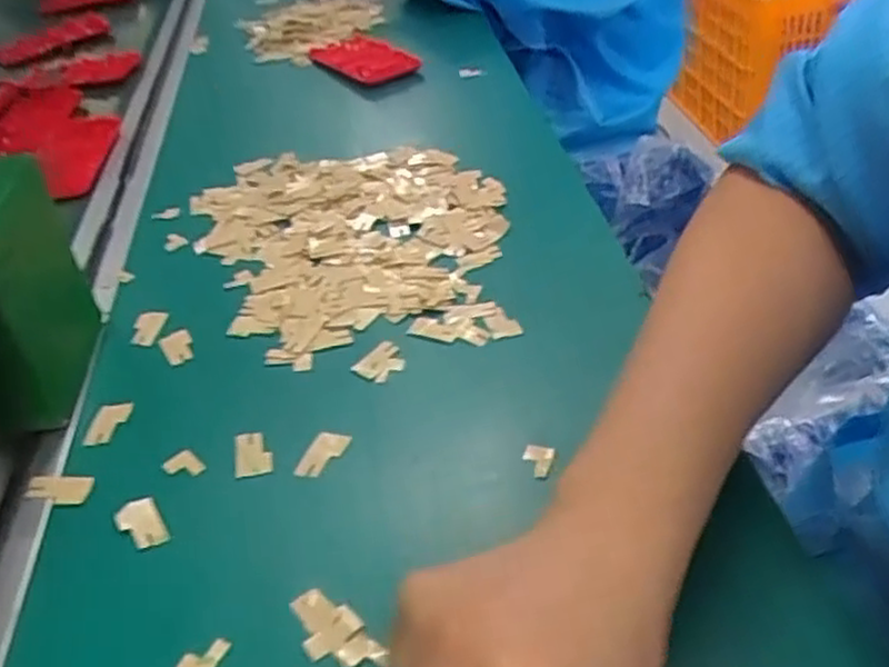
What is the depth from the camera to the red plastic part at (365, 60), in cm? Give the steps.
Edge pixels: (308, 52), (421, 65)
Real size across the line of sight ~ 10.9 cm
Size in pixels = sqrt((421 - 308)**2 + (65 - 52)**2) = 114 px
Focal length ~ 830 px
Distance = focal length * real size / size in pixels = 830 * 10.9 / 114 = 79.4 cm
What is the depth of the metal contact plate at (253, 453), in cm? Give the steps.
Edge pixels: (253, 432), (253, 477)
Real size across the line of sight ~ 2.1 cm
Size in pixels = 477 - 432 = 45 px
Distance = focal length * real size / size in pixels = 830 * 2.1 / 45 = 38.7 cm
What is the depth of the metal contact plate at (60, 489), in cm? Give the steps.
Edge pixels: (26, 490), (92, 490)
Real size across the line of sight ~ 3.0 cm
Size in pixels = 92 - 26 = 66 px
Distance = focal length * real size / size in pixels = 830 * 3.0 / 66 = 37.7 cm
